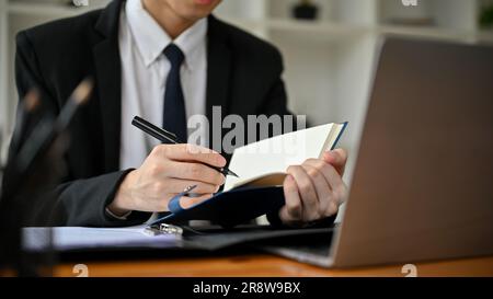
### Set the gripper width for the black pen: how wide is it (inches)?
0.5 inches.

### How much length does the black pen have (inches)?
5.3 inches.

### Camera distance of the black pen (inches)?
38.4 inches.

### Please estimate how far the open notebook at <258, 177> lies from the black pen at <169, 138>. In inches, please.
5.5 inches.

